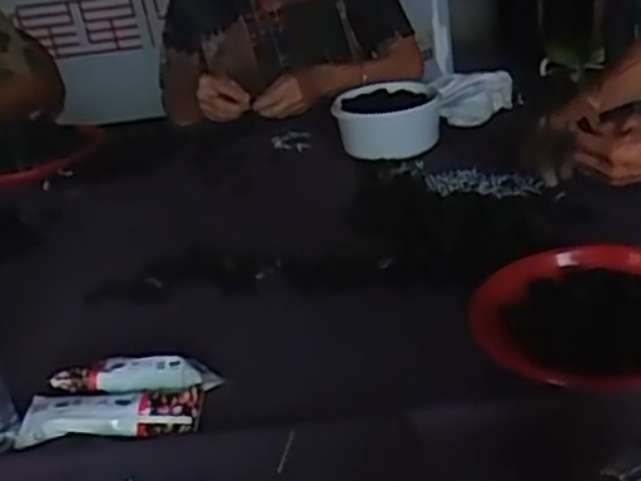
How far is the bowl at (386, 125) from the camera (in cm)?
116.2
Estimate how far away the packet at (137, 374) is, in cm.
69.9
